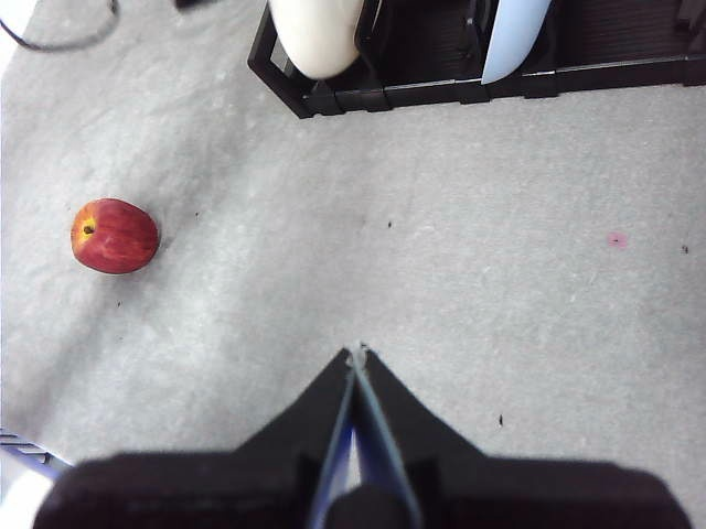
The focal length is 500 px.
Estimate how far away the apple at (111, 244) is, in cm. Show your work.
Actual size ≈ 6.9 cm
Opposite edges: (101, 271), (127, 203)
Size in pixels = √((127 - 101)² + (271 - 203)²) = 73 px
Distance = focal length · actual size / size in pixels = 500 · 6.9 / 73 = 47.3 cm
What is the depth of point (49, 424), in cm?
49.4
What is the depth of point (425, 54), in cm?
42.2
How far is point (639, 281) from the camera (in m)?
0.300
